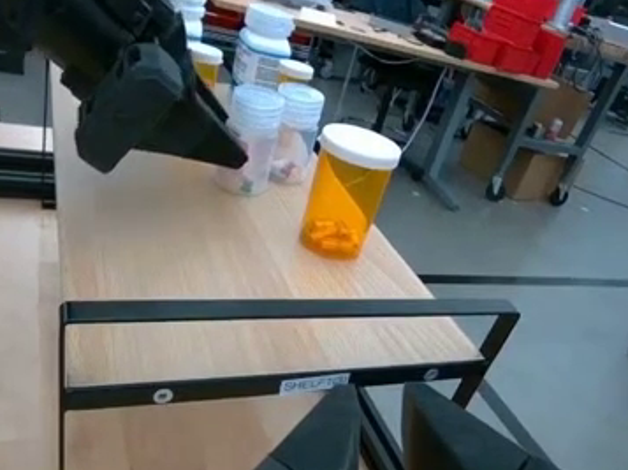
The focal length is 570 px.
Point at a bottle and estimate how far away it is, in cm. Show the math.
Pixel: (262, 39)
Edge pixels: (237, 42), (291, 52)
Apparent size = sqrt((291 - 237)**2 + (52 - 42)**2) = 55 px
Actual size ~ 4.5 cm
Depth = focal length * actual size / apparent size = 570 * 4.5 / 55 = 46.6 cm
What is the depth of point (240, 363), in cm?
24.0
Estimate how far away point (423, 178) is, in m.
3.317
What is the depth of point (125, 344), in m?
0.230
